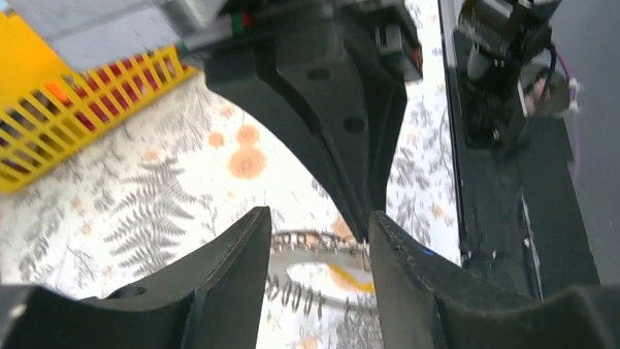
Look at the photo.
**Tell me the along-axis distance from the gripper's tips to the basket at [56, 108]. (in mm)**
247 millimetres

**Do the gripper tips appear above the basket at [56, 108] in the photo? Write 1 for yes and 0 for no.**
0

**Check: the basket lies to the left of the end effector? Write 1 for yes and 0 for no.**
1

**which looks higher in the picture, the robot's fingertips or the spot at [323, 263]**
the robot's fingertips

